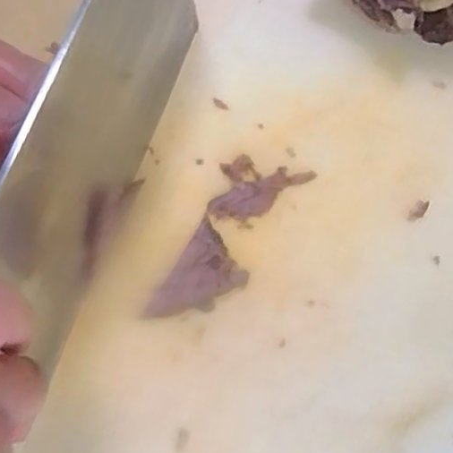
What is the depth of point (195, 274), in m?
0.227
